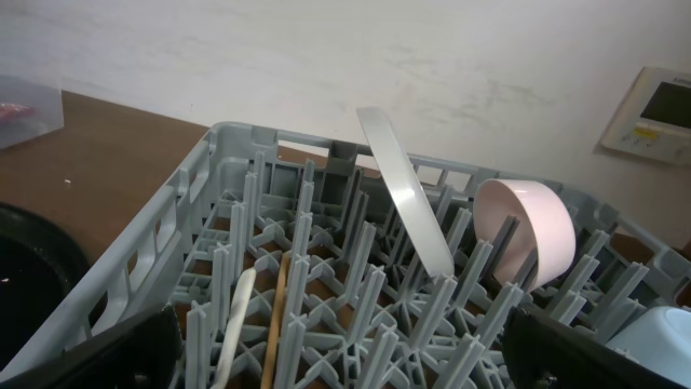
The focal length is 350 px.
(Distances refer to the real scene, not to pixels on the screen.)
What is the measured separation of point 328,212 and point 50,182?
0.333m

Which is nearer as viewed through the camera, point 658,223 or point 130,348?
point 130,348

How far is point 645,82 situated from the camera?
53.4cm

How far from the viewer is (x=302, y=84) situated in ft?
1.968

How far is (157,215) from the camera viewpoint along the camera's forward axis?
242 millimetres

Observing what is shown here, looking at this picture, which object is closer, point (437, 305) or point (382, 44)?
point (437, 305)

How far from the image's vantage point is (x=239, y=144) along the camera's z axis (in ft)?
1.351

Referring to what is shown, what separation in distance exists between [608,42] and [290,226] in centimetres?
54.3

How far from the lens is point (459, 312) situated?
0.335m

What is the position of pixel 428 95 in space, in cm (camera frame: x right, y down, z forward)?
(14.3, -16.4, 58.6)

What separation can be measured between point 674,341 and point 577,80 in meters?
0.457

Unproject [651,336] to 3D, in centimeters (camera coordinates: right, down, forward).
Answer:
(20.6, 9.5, 23.1)

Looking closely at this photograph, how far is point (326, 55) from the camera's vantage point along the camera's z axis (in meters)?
0.576

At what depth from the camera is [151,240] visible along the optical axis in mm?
243

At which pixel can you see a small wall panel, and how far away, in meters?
(648, 108), 0.549 meters

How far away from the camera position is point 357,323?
0.905 feet

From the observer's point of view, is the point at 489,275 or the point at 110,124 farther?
the point at 110,124

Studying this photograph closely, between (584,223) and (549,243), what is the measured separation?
0.204m
